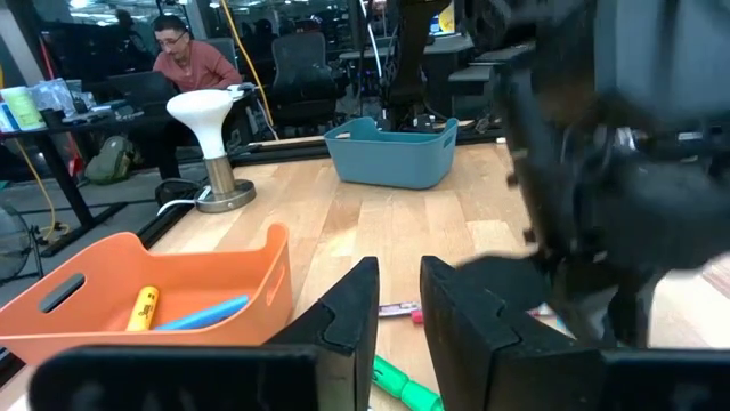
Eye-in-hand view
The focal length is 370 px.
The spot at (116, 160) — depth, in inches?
140.2 in
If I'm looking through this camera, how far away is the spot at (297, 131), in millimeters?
3244 mm
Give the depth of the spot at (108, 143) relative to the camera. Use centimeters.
355.6 cm
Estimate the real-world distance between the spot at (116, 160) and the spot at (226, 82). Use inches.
67.8 in
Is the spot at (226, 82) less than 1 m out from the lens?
No
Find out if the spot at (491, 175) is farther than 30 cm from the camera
Yes
